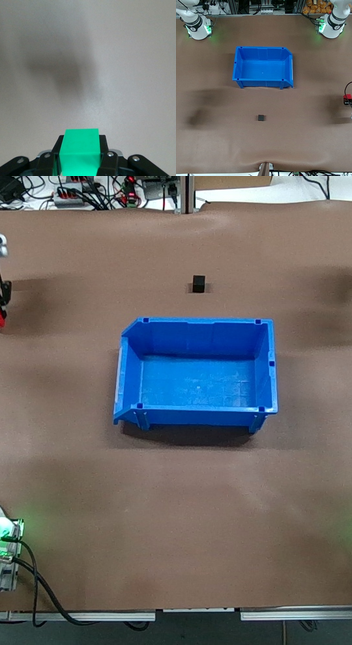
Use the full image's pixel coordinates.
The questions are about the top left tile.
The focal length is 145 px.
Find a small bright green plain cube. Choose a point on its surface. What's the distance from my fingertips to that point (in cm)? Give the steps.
Where the fingertips would meet: at (82, 142), depth ≈ 16.4 cm
Small bright green plain cube: at (79, 154), depth ≈ 11.5 cm
Forward = object depth - fingertip depth = 11.5 - 16.4 = -4.9 cm
Right of the fingertips ≈ 0.1 cm
Down from the fingertips ≈ -0.8 cm
Distance = √(forward² + right² + down²) = √((-4.9)² + 0.1² + (-0.8)²) = 5.0 cm
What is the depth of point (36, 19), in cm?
26.6
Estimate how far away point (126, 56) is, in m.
0.287
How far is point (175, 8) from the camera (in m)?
0.281
